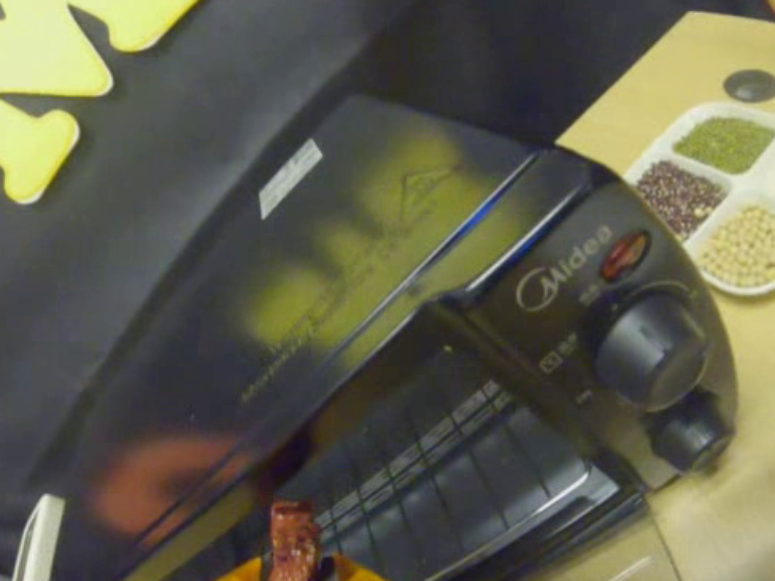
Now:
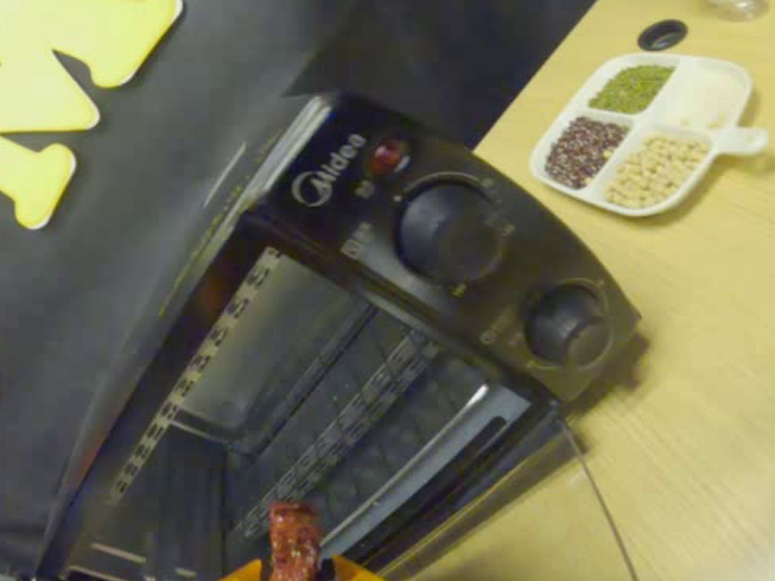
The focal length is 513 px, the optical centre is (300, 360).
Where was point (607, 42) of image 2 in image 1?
[689, 80]
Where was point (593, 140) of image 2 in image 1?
[680, 191]
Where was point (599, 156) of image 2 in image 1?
[690, 213]
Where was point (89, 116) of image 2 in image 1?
[101, 82]
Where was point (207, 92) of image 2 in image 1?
[241, 67]
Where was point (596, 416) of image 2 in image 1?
[670, 497]
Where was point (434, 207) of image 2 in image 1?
[653, 325]
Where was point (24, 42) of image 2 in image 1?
out of view
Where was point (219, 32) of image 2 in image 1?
[263, 4]
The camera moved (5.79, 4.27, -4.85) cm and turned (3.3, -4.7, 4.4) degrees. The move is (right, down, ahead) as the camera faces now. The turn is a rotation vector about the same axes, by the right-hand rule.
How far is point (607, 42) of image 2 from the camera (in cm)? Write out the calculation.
In image 1: (689, 80)
Lens distortion: too large to triangulate
Depth by eye ≈ 32.3 cm
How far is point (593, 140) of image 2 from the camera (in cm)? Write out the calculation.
In image 1: (680, 191)
Lens distortion: too large to triangulate
Depth by eye ≈ 29.2 cm
